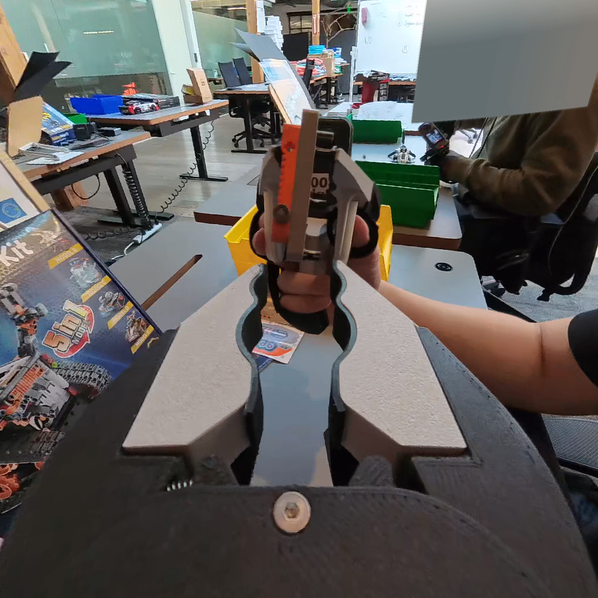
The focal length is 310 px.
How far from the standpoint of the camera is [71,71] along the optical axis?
3995 millimetres

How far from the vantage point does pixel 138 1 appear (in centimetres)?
470.8

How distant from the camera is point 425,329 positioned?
3.69 inches

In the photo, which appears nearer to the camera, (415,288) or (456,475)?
(456,475)

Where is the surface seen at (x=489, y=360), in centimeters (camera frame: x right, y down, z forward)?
(20.1, 6.4, 33.1)

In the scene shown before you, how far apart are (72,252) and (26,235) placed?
1.72 inches

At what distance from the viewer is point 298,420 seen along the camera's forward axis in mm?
387

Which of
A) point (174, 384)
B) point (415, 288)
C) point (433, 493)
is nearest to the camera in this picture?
point (433, 493)

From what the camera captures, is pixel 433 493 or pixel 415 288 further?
pixel 415 288

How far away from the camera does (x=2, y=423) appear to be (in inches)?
10.93

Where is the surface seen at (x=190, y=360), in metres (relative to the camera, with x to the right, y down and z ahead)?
(-0.029, 0.016, 0.084)

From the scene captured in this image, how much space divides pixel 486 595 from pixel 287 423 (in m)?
0.362

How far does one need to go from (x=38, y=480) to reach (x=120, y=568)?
0.090 ft

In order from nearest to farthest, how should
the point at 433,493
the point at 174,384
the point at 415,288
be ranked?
the point at 433,493 → the point at 174,384 → the point at 415,288

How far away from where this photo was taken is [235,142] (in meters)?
4.693

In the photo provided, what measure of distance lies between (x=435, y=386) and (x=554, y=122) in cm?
104.7

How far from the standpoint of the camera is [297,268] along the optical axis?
243mm

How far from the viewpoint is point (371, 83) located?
192.4 centimetres

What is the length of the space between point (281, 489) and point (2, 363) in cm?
35.2

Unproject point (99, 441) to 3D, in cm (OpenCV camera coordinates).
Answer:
(-4.1, 2.9, 6.5)

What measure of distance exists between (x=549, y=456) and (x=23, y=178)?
688 millimetres

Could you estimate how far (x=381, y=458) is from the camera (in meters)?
0.061
